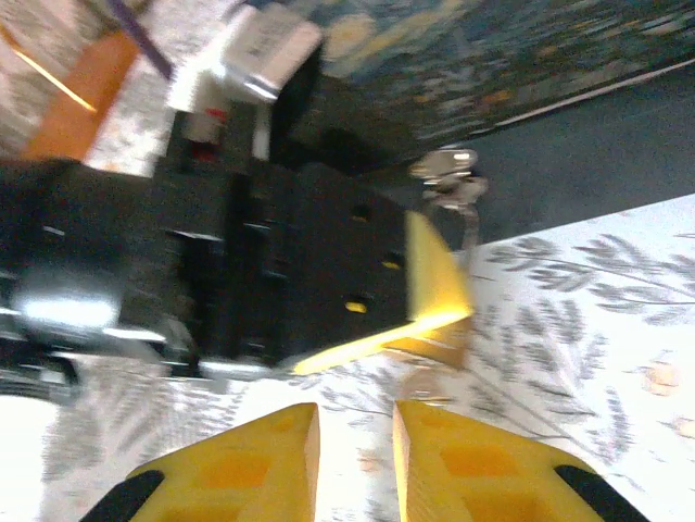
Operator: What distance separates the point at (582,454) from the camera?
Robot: ~168mm
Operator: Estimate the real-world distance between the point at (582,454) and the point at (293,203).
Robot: ~151mm
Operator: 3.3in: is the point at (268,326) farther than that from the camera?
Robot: Yes
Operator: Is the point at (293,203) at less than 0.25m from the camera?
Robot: Yes
